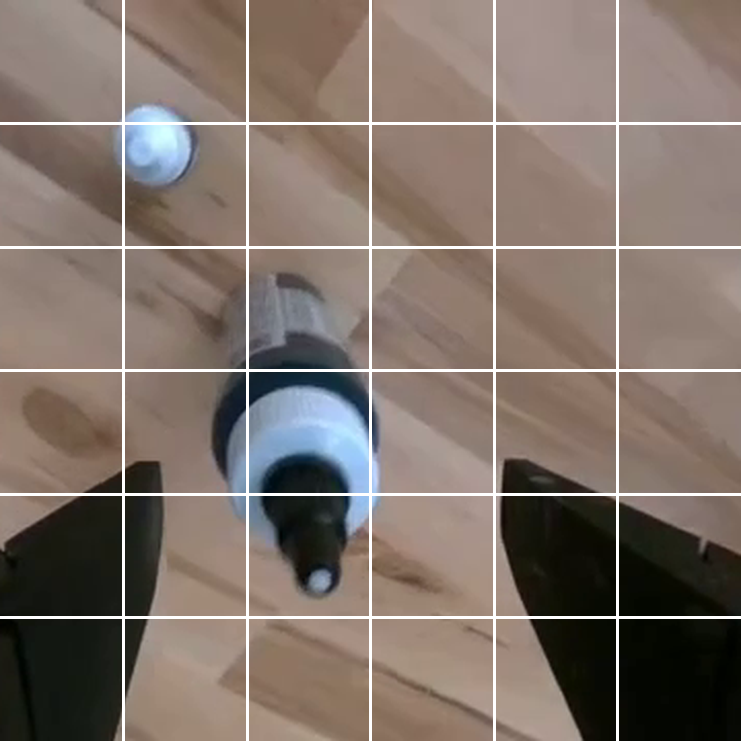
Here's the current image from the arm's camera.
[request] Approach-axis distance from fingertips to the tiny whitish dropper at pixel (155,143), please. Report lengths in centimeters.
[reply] 5.7 cm
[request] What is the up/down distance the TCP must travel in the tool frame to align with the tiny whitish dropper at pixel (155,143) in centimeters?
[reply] 5.1 cm up
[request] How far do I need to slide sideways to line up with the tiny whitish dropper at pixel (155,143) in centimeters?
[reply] 3.7 cm to the left
